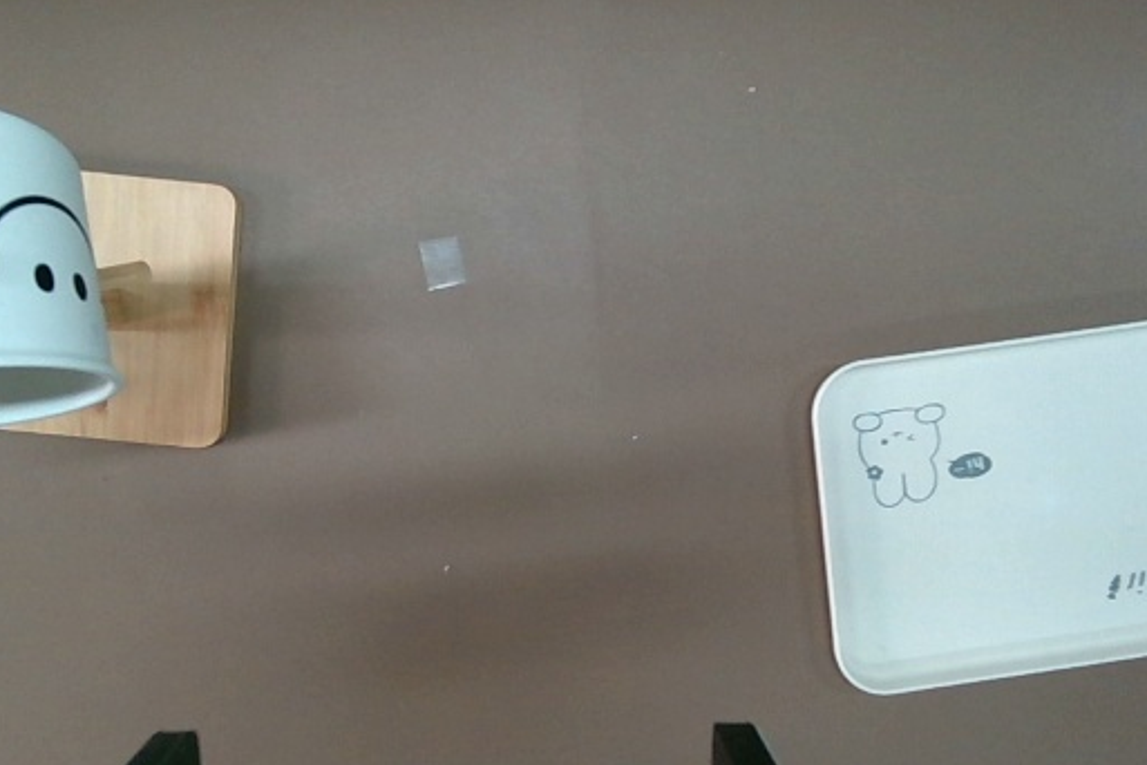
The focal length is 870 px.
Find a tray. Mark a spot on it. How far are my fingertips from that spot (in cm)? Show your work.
Where the fingertips would meet: pixel (462, 746), depth ~ 16.4 cm
Tray: pixel (1025, 493), depth ~ 55.4 cm
Ahead = object depth - fingertip depth = 55.4 - 16.4 = 39.0 cm
Right of the fingertips ~ 33.8 cm
Down from the fingertips ~ -1.4 cm
Distance = sqrt(ahead**2 + right**2 + down**2) = sqrt(39.0**2 + 33.8**2 + (-1.4)**2) = 51.6 cm
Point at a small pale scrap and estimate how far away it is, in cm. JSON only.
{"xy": [443, 258], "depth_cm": 53.3}
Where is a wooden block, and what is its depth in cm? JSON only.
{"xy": [168, 224], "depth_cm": 51.7}
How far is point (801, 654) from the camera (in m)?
0.563
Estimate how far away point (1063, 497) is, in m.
0.555
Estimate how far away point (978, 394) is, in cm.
54.7
